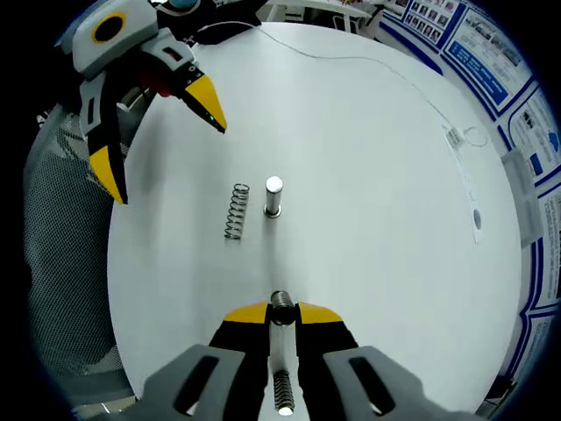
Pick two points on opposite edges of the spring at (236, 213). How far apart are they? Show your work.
Actual span ≈ 5.4 cm
Edge pixels: (232, 239), (242, 184)
Apparent span = √((242 − 232)² + (239 − 184)²) = 56 px
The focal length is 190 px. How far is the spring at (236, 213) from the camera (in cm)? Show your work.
Distance from the camera = focal length × actual span / apparent span = 190 × 5.4 / 56 = 18.3 cm
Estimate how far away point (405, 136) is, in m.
0.225
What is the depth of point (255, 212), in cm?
17.3
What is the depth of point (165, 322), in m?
0.135
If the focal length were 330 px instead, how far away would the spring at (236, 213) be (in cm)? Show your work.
Distance from the camera = focal length × actual span / apparent span = 330 × 5.4 / 56 = 31.8 cm
